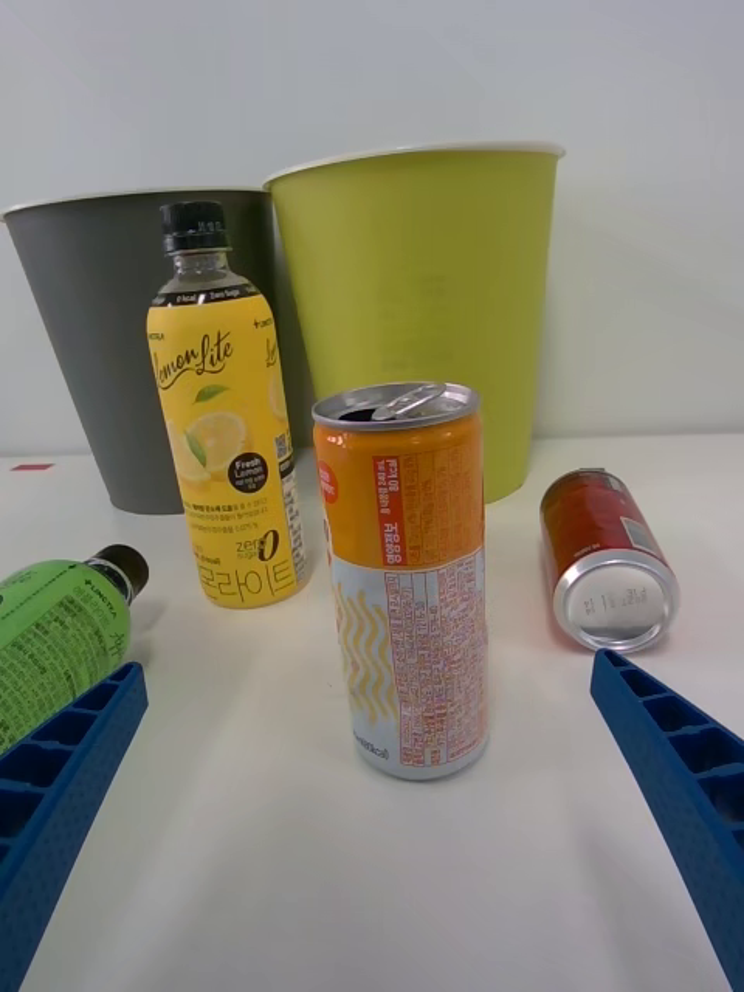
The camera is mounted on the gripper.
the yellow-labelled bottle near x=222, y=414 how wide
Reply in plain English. Somewhere near 6.1 centimeters.
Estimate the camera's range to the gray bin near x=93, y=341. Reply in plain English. I'd say 41.8 centimeters.
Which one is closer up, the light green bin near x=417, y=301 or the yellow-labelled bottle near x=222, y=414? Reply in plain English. The yellow-labelled bottle is closer to the camera.
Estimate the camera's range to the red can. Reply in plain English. Depth: 25.4 centimeters.
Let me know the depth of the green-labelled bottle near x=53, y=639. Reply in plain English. Roughly 23.6 centimeters.
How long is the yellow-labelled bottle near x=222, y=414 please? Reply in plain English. That's around 20.5 centimeters.
